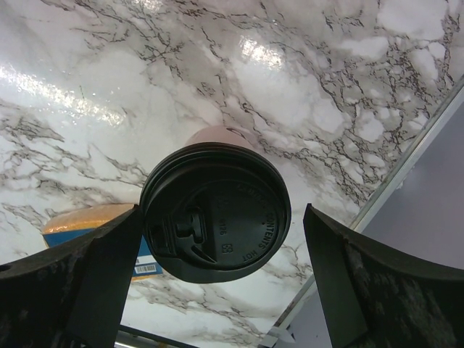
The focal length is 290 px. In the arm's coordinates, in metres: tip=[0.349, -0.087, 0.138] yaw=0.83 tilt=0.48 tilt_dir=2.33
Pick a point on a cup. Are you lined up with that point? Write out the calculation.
Cup: at (214, 201)
Spot straight below the gripper: (222, 213)
Gap right in the picture ≈ -0.004 m
Gap up in the picture ≈ 0.011 m
Picture right, in the arm's axes = (cos(yaw), sin(yaw)) = (cos(0.83), sin(0.83)) = (0.675, 0.738)
Picture up, in the arm's axes = (-sin(yaw), cos(yaw)) = (-0.738, 0.675)
Move = gap right * picture right + gap up * picture up = -0.004 * (0.675, 0.738) + 0.011 * (-0.738, 0.675) = (-0.011, 0.004) m
Target = tip + move = (0.349, -0.087) + (-0.011, 0.004) = (0.338, -0.083) m
Distance to move = sqrt((-0.011)^2 + 0.004^2) = 0.012 m
Lined up (within 0.02 m)? 0.012 < 0.02, so yes
